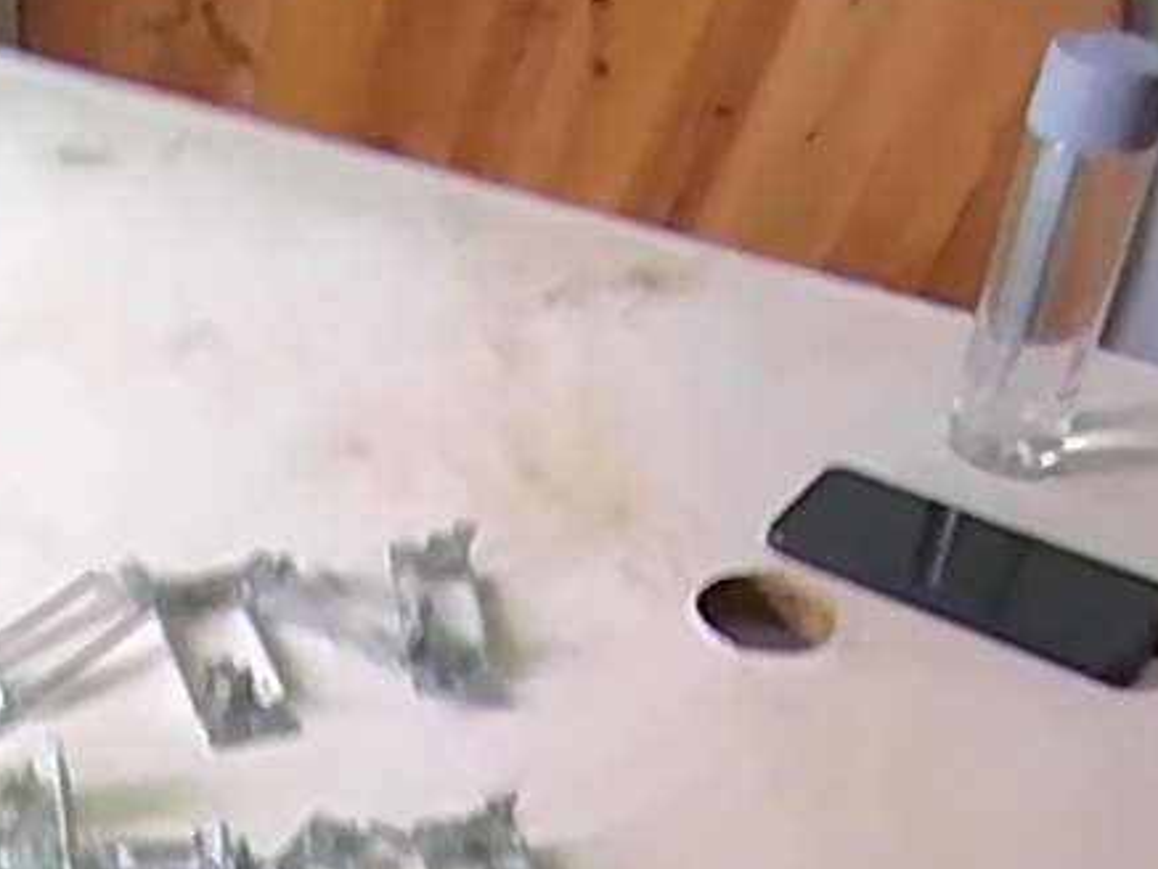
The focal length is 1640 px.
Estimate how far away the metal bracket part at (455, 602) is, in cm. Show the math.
Edges: (456, 521), (478, 707)
True size ≈ 7.5 cm
Size in the image = √((478 - 456)² + (707 - 521)²) = 187 px
Depth = focal length · true size / size in the image = 1640 · 7.5 / 187 = 65.8 cm
